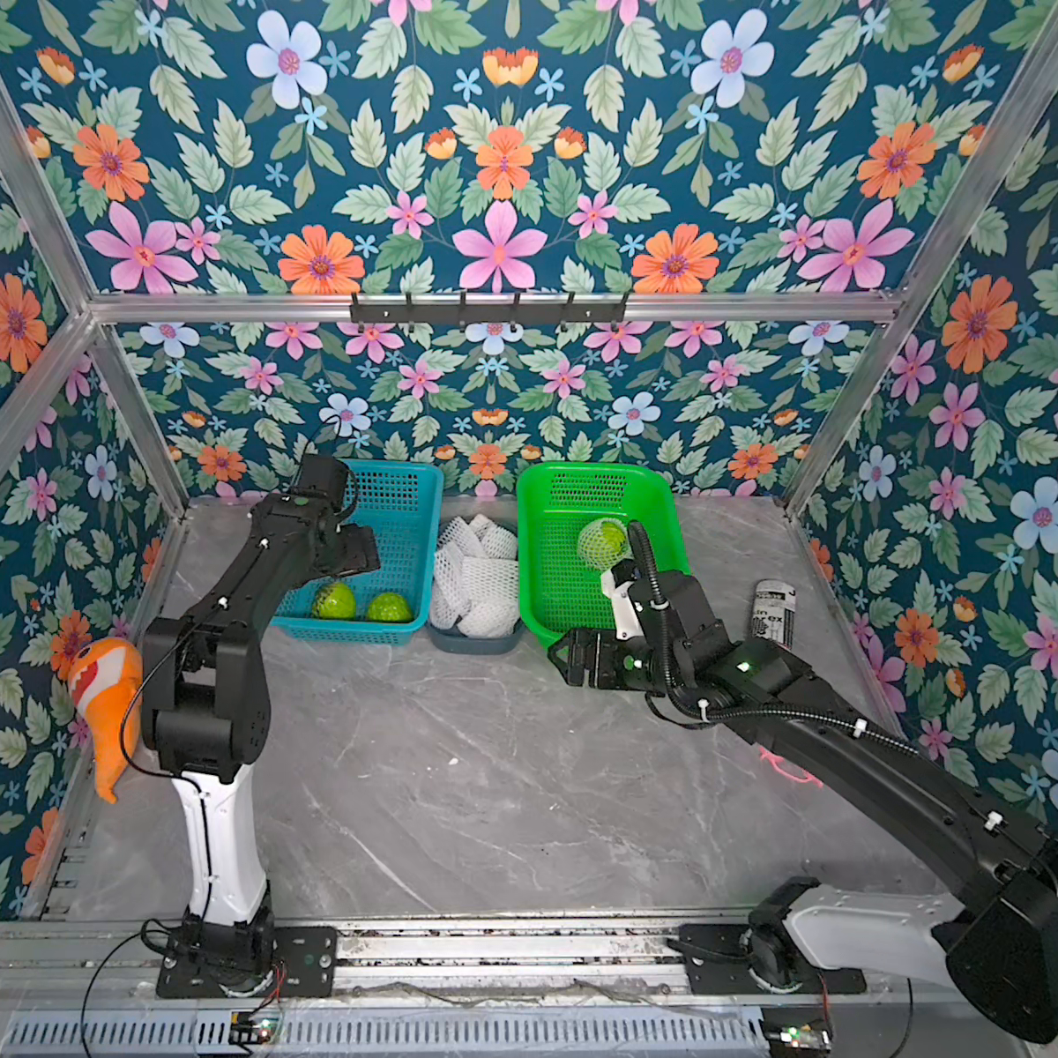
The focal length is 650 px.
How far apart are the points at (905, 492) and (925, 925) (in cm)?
69.0
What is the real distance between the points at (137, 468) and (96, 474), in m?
0.131
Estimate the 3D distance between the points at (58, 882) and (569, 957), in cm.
65.4
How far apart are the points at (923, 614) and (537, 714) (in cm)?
58.4
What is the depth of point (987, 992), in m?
0.438
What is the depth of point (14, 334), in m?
0.825
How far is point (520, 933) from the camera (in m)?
0.778
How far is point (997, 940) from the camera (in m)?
0.411
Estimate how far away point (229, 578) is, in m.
0.606
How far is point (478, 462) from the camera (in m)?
1.197
